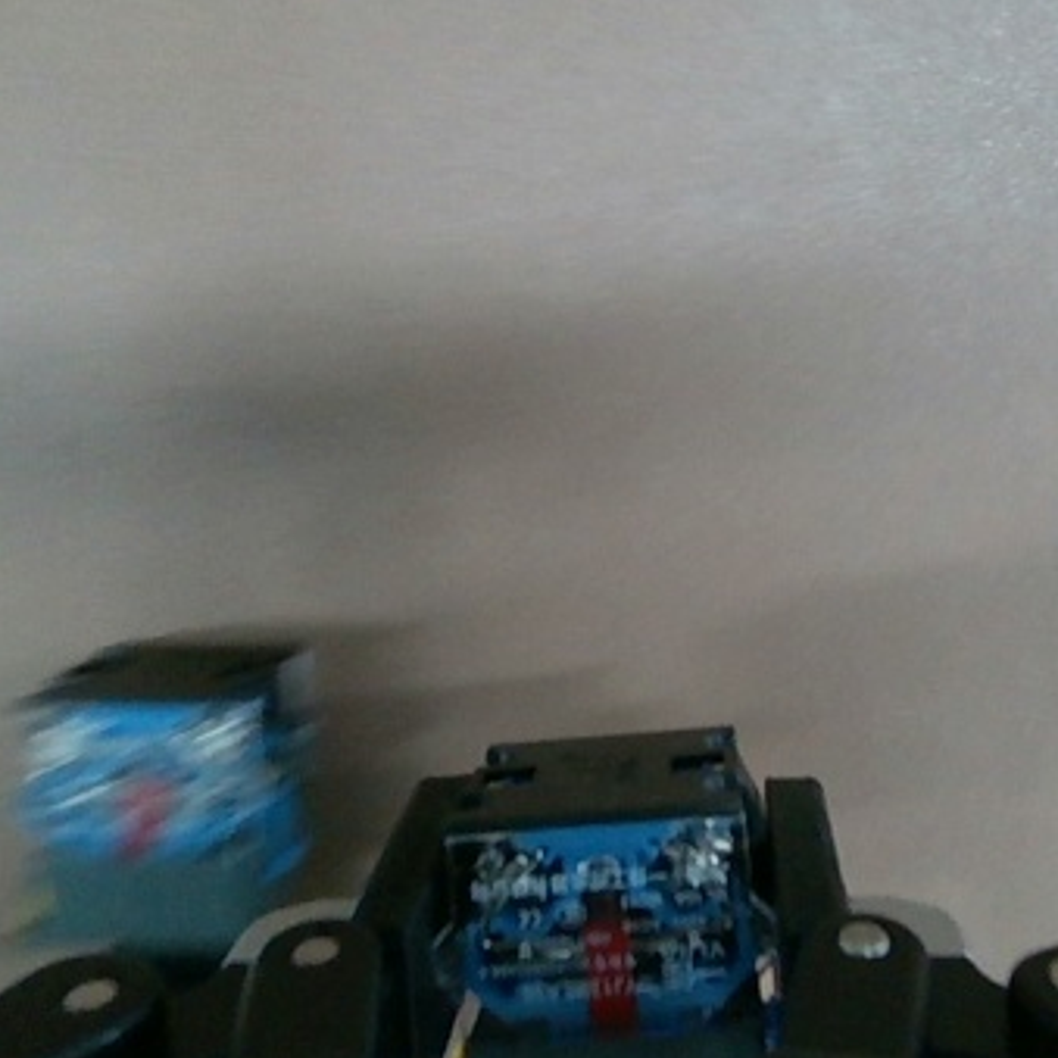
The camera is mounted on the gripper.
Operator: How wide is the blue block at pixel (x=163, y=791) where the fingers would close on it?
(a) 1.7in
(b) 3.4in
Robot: (a) 1.7in
